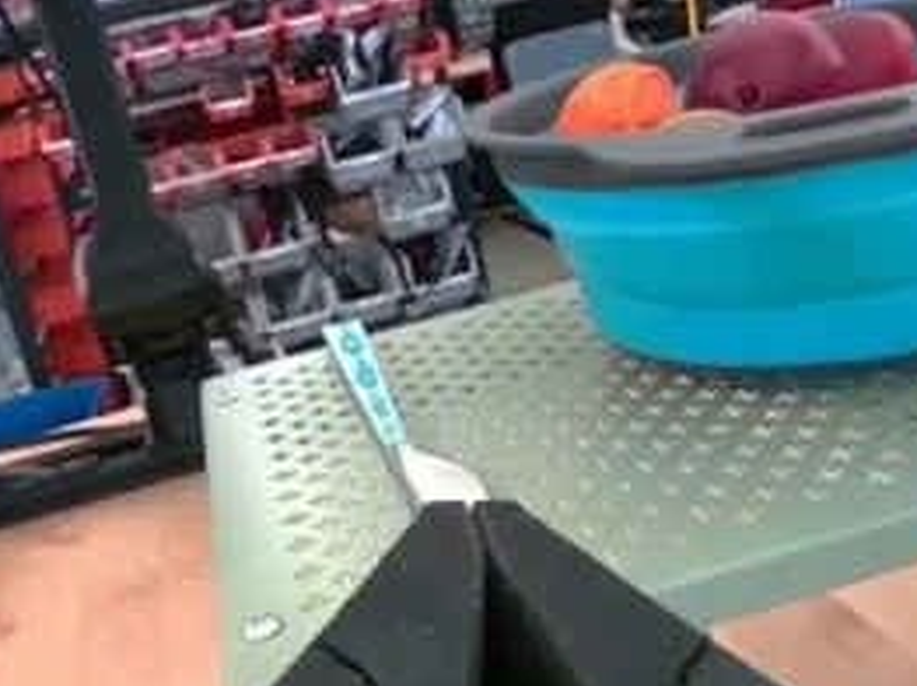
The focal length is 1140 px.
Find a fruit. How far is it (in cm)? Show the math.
Pixel: (764, 68)
Edge pixels: (698, 63), (841, 63)
Size in the image = 841 - 698 = 143 px
True size ≈ 4.0 cm
Depth = focal length * true size / size in the image = 1140 * 4.0 / 143 = 31.9 cm
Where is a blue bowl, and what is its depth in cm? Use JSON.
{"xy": [852, 229], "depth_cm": 26.0}
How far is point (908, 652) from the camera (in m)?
0.43
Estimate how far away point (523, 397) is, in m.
0.35
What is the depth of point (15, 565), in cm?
70.2
